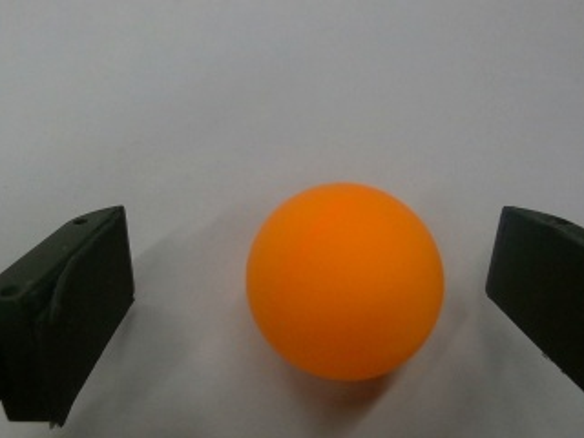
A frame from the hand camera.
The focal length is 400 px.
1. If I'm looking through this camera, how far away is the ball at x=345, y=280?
Roughly 0.073 m from the viewpoint.
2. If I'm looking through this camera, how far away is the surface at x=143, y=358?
Roughly 0.094 m from the viewpoint.
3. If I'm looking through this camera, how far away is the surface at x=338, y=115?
Roughly 0.136 m from the viewpoint.
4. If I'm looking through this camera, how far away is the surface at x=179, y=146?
Roughly 0.125 m from the viewpoint.
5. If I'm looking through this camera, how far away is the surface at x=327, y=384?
Roughly 0.096 m from the viewpoint.
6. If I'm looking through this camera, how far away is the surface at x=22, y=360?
Roughly 0.058 m from the viewpoint.
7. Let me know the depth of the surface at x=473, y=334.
The camera is 0.105 m from the surface at x=473, y=334.
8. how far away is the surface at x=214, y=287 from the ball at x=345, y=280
Close to 0.044 m.
